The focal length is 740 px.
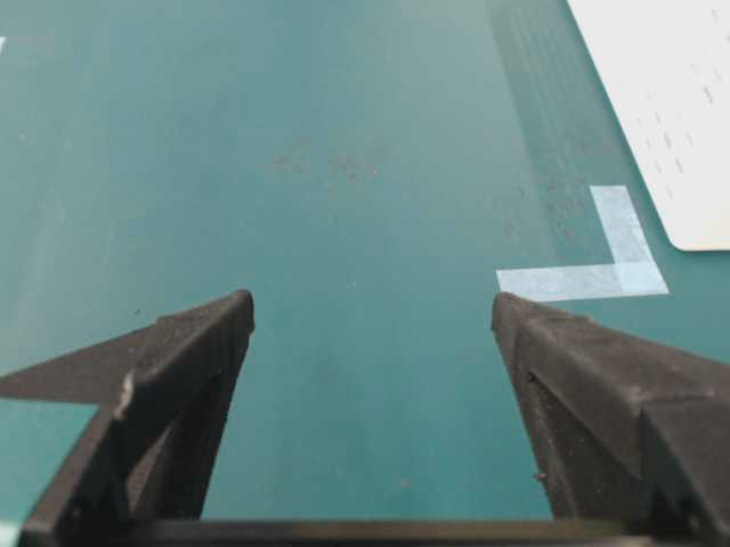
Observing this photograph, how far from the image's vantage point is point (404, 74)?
1.323 ft

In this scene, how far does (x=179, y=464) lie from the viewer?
0.122 meters

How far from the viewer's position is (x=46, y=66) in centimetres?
39.1

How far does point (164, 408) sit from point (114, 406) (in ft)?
0.049

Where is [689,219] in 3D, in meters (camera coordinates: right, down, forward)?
(0.144, -0.028, 0.323)

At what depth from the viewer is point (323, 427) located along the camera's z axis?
0.890 ft

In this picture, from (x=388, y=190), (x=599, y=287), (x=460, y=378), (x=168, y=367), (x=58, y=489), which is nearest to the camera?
(x=58, y=489)

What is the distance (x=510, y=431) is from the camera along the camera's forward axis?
0.275 meters

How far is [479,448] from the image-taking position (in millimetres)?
270

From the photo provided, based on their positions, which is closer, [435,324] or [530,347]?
[530,347]

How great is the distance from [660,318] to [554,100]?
14.3 cm

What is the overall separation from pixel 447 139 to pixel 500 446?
16.7 cm

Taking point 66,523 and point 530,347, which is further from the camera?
point 530,347

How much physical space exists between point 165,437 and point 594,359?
0.070 meters

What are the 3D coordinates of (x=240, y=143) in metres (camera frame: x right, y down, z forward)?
(-0.059, -0.069, 0.362)

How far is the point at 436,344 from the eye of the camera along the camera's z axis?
0.297 meters

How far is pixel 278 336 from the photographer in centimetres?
29.4

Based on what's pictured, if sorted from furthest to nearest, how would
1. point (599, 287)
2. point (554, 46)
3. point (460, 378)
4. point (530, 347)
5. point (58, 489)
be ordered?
point (554, 46), point (599, 287), point (460, 378), point (530, 347), point (58, 489)

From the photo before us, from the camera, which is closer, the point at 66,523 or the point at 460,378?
the point at 66,523

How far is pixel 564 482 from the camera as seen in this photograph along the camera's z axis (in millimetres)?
121

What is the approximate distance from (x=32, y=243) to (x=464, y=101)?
22.4 cm

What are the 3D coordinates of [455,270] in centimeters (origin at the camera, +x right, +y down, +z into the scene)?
(4.1, -0.6, 32.1)

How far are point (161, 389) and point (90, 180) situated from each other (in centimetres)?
26.5
